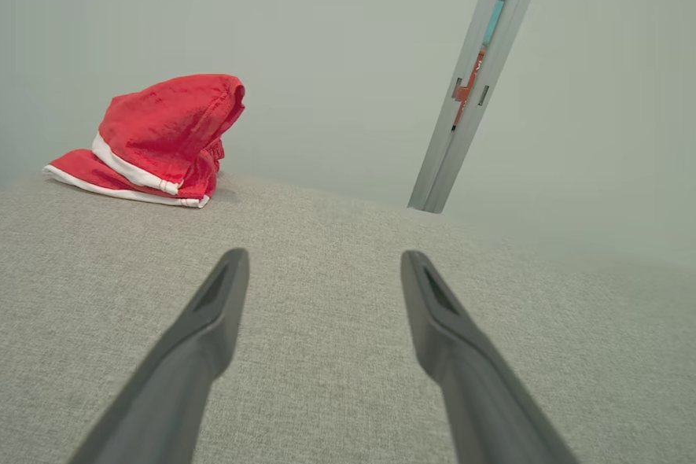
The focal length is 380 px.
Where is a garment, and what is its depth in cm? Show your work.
Pixel: (150, 162)
Edge pixels: (135, 199), (151, 86)
Span in pixels = √((151 - 135)² + (199 - 86)²) = 114 px
True span ≈ 10.9 cm
Depth = focal length · true span / span in pixels = 380 · 10.9 / 114 = 36.3 cm
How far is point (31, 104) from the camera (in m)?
0.747
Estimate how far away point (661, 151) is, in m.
0.706
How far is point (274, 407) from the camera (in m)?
0.213
